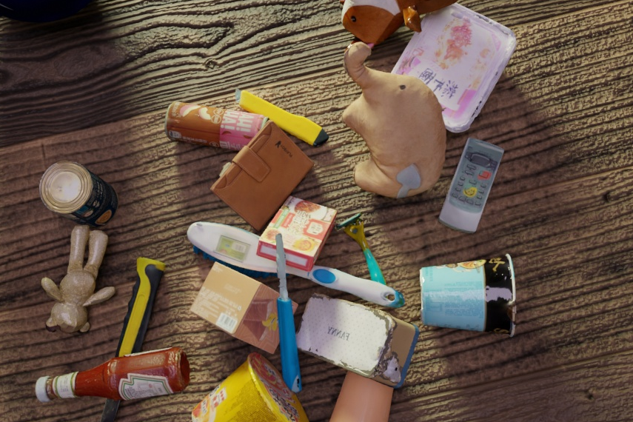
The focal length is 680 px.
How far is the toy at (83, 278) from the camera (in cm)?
96.7
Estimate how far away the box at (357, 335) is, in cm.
88.9
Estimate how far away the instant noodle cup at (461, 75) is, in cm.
99.1
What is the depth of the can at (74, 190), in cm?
96.6
